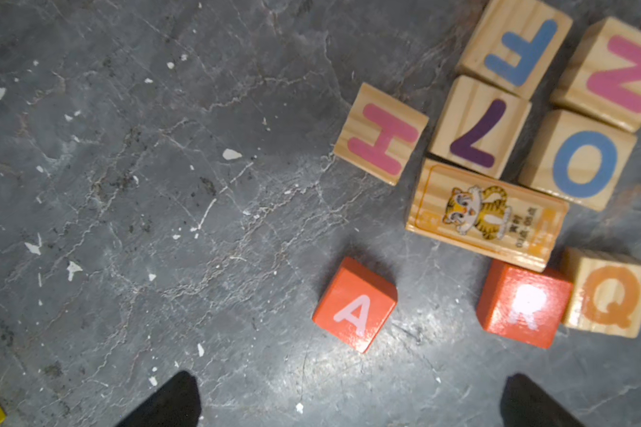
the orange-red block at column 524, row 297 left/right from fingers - Right 71mm.
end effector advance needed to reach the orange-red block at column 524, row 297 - 44mm.
